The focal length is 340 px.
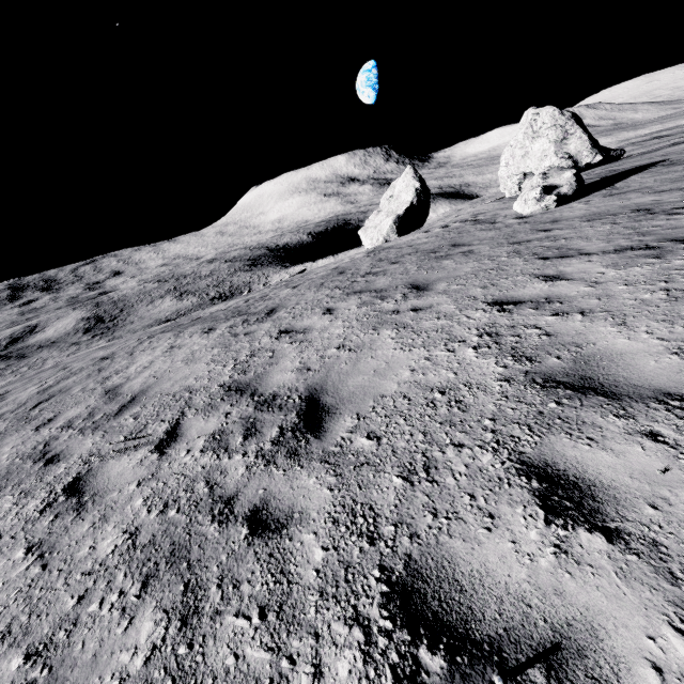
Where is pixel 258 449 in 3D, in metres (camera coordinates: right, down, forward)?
(-0.85, 1.09, 3.46)

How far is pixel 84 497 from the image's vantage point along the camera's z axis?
3.61 meters

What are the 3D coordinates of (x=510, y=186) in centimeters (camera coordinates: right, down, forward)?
(1297, -1199, 2636)

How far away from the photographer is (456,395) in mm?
3221

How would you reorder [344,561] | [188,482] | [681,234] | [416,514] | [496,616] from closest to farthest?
[496,616]
[344,561]
[416,514]
[188,482]
[681,234]

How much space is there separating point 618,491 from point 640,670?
87 centimetres

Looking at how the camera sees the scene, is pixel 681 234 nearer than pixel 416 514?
No

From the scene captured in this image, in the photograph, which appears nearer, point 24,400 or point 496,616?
point 496,616

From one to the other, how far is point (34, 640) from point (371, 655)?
225 cm

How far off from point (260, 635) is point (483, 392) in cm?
244

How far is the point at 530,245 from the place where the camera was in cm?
743

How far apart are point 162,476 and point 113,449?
1498 millimetres

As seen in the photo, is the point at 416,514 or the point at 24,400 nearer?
the point at 416,514

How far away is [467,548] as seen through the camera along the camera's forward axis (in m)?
1.89

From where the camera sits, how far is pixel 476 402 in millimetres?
3043

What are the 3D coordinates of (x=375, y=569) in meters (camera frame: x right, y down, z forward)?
(0.19, 1.30, 1.95)

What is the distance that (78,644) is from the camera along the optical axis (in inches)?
82.0

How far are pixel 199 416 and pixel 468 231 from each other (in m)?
11.0

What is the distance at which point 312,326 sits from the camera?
22.2 ft

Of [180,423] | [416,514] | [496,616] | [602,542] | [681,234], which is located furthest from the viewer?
[681,234]

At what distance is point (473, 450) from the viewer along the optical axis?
8.32 feet

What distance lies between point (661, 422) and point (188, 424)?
471 cm

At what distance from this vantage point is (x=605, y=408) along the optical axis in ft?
8.21
